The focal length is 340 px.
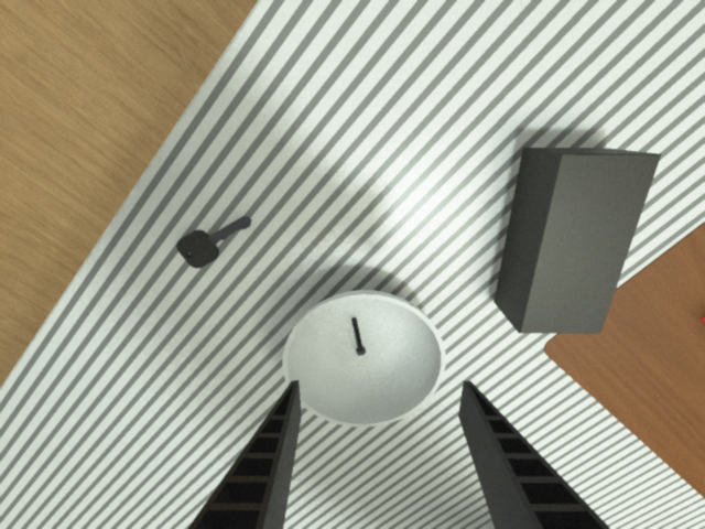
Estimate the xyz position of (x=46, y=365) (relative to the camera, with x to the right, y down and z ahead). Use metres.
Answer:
(-0.235, 0.078, 0.265)

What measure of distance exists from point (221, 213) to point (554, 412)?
1.008 feet

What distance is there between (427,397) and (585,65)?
8.74 inches

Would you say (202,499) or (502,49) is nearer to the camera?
(502,49)

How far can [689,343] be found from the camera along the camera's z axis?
0.864 ft

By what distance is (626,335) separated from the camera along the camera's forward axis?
260mm

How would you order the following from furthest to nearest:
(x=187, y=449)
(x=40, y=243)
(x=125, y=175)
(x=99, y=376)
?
(x=40, y=243), (x=125, y=175), (x=187, y=449), (x=99, y=376)

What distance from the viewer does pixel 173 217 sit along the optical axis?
0.727 feet

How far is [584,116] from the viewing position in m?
0.201

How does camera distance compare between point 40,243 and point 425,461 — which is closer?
point 425,461

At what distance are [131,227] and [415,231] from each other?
0.185m

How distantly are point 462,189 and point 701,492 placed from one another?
1.288 feet

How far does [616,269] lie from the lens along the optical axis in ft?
0.639

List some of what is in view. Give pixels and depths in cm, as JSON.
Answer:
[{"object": "key", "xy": [207, 244], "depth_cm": 22.5}, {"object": "bolt", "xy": [359, 345], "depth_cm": 25.1}, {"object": "box", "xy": [570, 236], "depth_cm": 18.7}, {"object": "bowl", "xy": [369, 377], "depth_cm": 26.6}]

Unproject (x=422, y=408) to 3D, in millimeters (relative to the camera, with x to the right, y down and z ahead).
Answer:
(58, 120, 287)

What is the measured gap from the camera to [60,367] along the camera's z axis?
26.6 cm

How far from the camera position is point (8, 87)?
83.4 cm

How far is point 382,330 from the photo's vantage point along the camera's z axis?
0.826 feet
